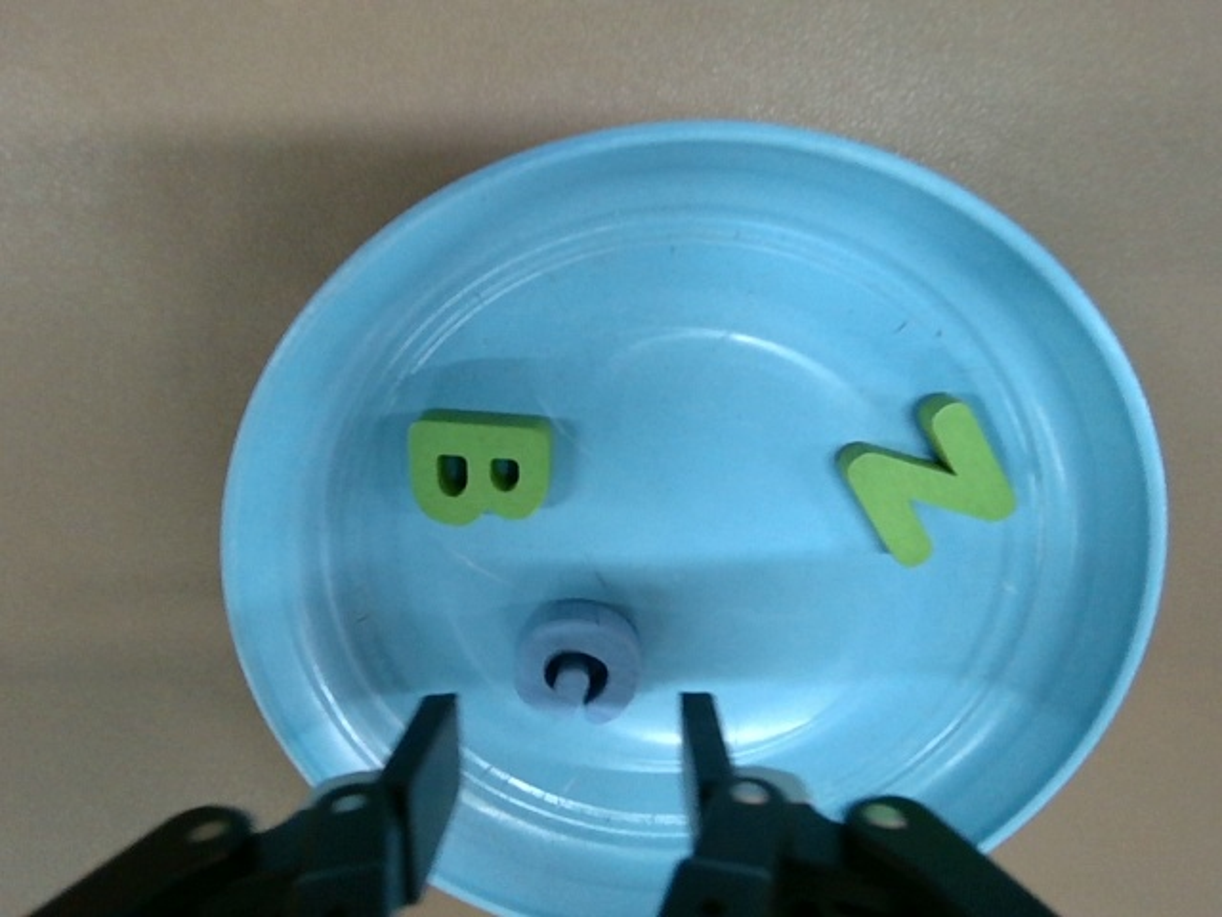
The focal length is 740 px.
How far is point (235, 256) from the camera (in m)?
0.156
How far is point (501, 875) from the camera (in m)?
0.192
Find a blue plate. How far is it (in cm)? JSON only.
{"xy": [722, 304], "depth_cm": 15.3}
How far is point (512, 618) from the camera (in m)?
0.181
